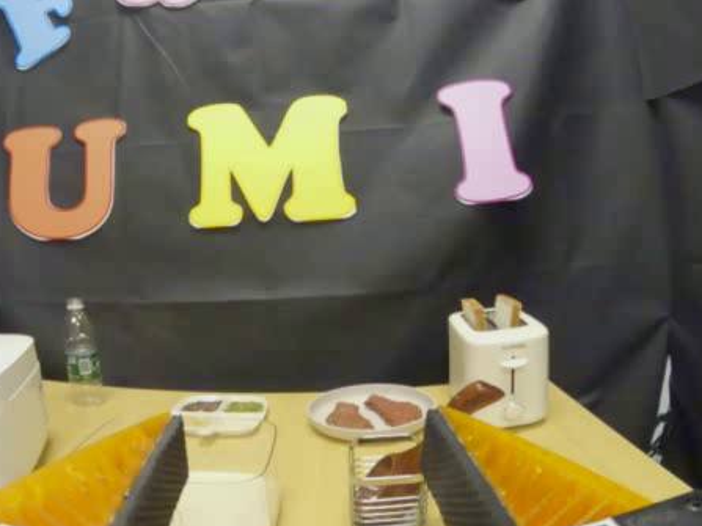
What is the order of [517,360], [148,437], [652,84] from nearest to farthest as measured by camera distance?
[148,437] → [517,360] → [652,84]

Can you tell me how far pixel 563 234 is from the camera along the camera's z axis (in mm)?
1057

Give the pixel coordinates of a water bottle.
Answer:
(84, 354)

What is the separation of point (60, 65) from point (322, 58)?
632 millimetres

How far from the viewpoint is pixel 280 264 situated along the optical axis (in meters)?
1.02

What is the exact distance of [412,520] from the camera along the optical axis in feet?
1.45

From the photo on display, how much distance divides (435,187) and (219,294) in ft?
1.66

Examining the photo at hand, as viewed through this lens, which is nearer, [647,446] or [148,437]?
[148,437]

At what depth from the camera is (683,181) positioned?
960 millimetres

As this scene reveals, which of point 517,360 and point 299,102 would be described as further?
point 299,102

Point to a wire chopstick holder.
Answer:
(390, 495)

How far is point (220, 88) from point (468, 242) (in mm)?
646

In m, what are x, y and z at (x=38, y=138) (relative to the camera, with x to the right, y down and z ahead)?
(-0.718, -0.315, 0.984)

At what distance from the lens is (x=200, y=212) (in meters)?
1.02

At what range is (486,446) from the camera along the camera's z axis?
5.27 inches

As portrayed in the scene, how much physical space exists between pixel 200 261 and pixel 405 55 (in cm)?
66.8

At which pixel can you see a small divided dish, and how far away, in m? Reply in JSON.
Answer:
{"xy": [222, 413], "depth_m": 0.770}

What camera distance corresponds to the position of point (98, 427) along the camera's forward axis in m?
0.71

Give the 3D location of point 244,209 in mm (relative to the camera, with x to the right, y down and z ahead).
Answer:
(-218, -123, 1025)

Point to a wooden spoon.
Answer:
[470,398]

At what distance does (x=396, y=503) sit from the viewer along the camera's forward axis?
441 mm
